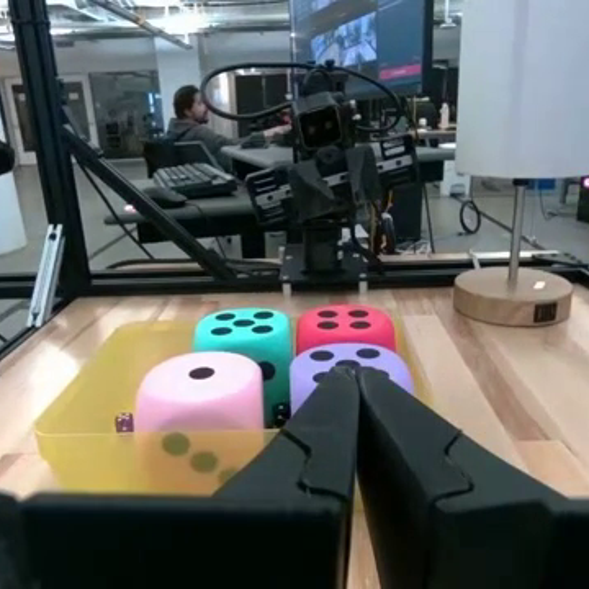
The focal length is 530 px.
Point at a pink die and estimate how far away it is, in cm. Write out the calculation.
Location: (198, 395)
Edges: (138, 391), (262, 391)
Apparent span = 262 − 138 = 124 px
Physical span ≈ 7.9 cm
Distance = focal length × physical span ÷ apparent span = 530 × 7.9 ÷ 124 = 33.8 cm
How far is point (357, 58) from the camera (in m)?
1.070
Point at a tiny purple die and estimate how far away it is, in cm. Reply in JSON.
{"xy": [337, 354], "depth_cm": 37.4}
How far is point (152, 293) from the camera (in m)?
0.776
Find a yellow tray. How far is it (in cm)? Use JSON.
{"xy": [103, 460], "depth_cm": 32.5}
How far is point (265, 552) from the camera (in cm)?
3.6
